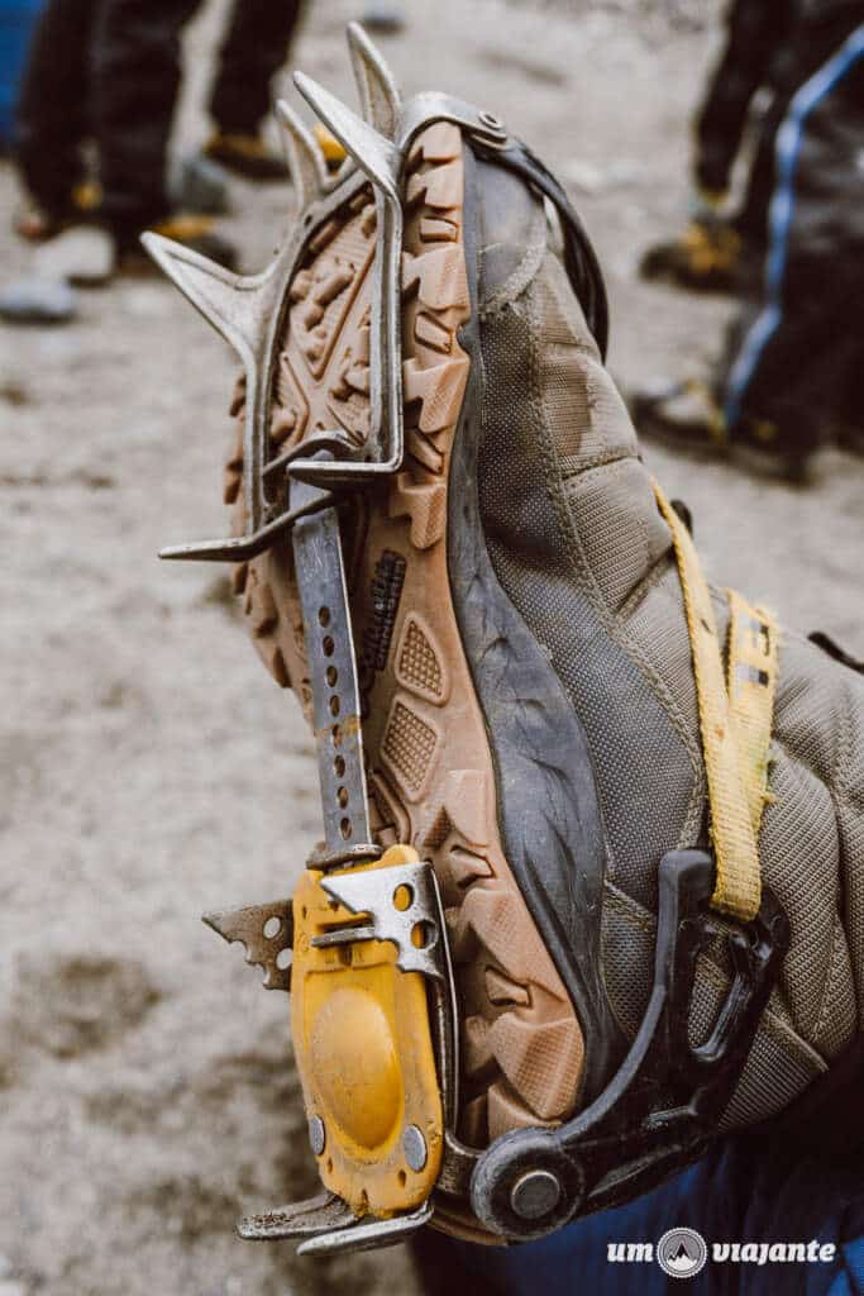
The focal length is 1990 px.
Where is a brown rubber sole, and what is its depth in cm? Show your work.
Location: (413, 629)
Edge pixels: (342, 209), (497, 1134)
Apparent size = √((497 − 342)² + (1134 − 209)²) = 938 px
True size ≈ 23.9 cm
Distance = focal length × true size / apparent size = 1990 × 23.9 / 938 = 50.7 cm
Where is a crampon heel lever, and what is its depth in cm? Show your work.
Location: (649, 1076)
Edge pixels: (521, 1239), (769, 894)
Apparent size = √((769 − 521)² + (1239 − 894)²) = 425 px
True size ≈ 10.5 cm
Distance = focal length × true size / apparent size = 1990 × 10.5 / 425 = 49.2 cm
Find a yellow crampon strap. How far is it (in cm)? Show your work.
Location: (728, 720)
Edge pixels: (654, 484), (748, 919)
Apparent size = √((748 − 654)² + (919 − 484)²) = 445 px
True size ≈ 11.8 cm
Distance = focal length × true size / apparent size = 1990 × 11.8 / 445 = 52.8 cm
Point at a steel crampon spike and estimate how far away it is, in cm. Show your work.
Location: (216, 292)
Edge pixels: (148, 232), (262, 334)
Apparent size = √((262 − 148)² + (334 − 232)²) = 153 px
True size ≈ 4.4 cm
Distance = focal length × true size / apparent size = 1990 × 4.4 / 153 = 57.2 cm
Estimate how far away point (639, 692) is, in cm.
51.9
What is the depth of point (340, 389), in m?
0.52
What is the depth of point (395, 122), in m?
0.53
